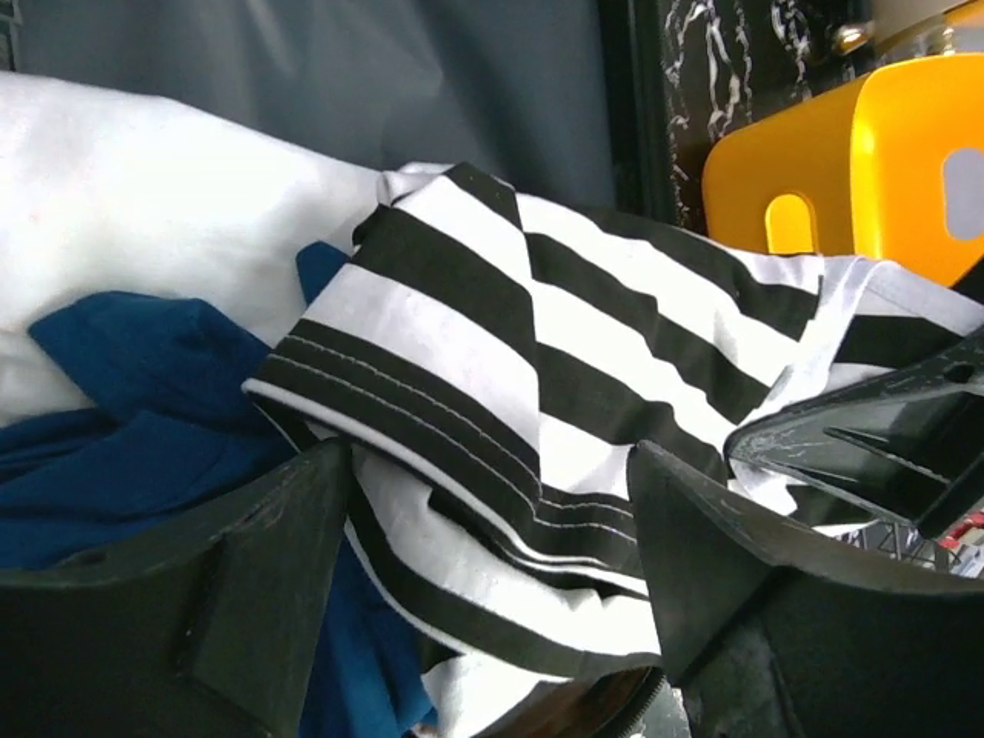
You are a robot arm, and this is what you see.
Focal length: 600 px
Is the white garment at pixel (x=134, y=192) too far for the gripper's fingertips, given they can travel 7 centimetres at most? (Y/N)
Y
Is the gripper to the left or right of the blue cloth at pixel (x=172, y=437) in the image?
right
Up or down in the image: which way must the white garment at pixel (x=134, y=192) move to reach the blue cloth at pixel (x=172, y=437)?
down
